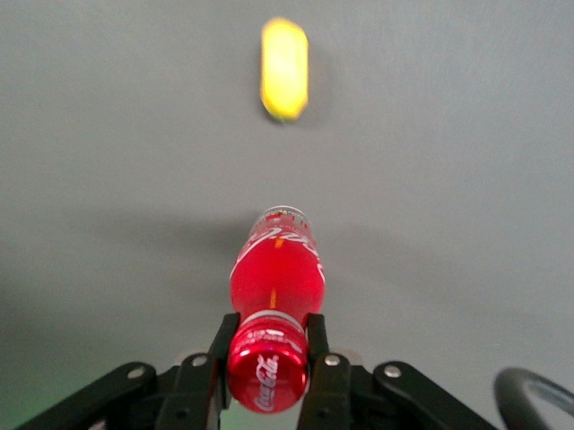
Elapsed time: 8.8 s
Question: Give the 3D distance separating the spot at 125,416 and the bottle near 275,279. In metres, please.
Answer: 0.077

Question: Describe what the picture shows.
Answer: A black gripper holds a red Coca-Cola bottle over a plain grey surface, with a yellow oblong object lying further ahead.

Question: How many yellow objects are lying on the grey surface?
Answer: Just one.

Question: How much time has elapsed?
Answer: 8.8 seconds have elapsed.

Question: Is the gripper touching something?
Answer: Yes, the gripper's jaws are holding an object.

